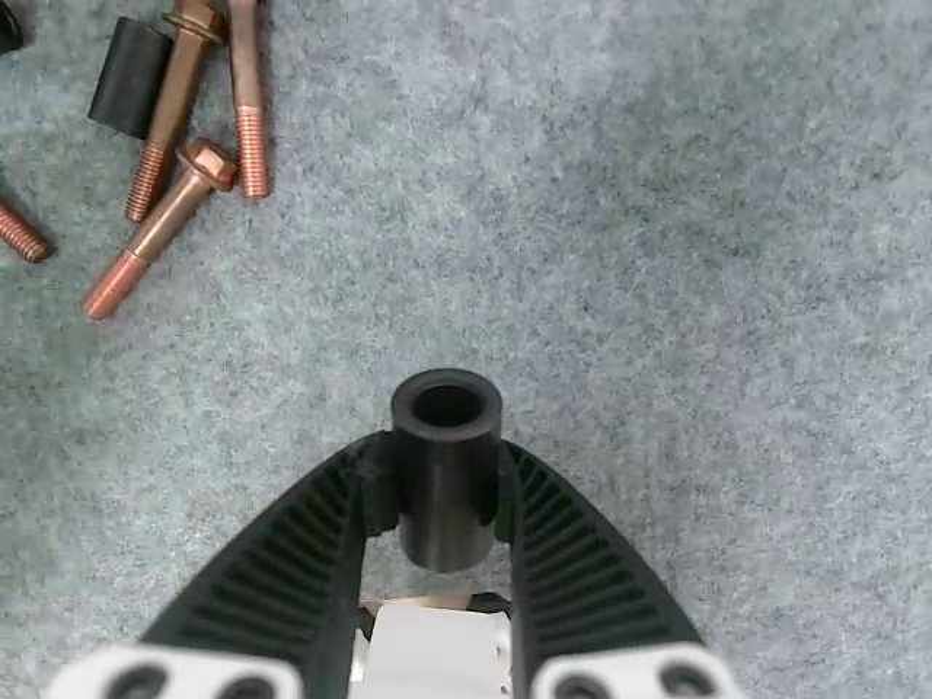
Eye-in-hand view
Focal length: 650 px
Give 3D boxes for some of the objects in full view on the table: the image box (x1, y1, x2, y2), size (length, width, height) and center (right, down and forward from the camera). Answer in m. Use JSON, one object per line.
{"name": "copper hex bolt", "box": [82, 138, 237, 320], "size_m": [0.075, 0.017, 0.016], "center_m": [-0.106, -0.039, 0.228]}

